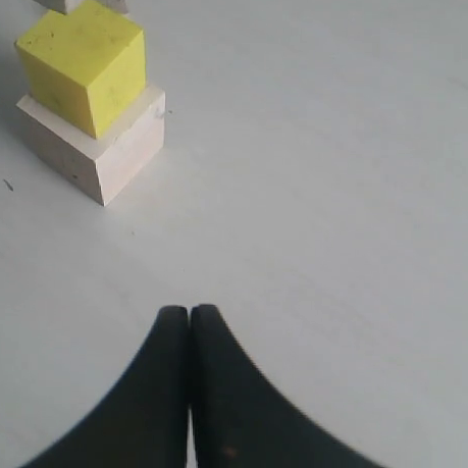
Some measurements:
Sliding the plywood cube near 104,164 straight sideways out of the frame, which way is the longer trip, left or right?
A: left
B: right
B

In a Cartesian frame with y pointing up over the image, would subtracting the y of the yellow cube near 84,55 from the y of the plywood cube near 104,164 give a negative or positive number?
A: negative
B: positive
A

Ranking the objects by how close they appear to the image's bottom edge, closest first, does the plywood cube near 104,164 rank above the yellow cube near 84,55?
A: no
B: yes
B

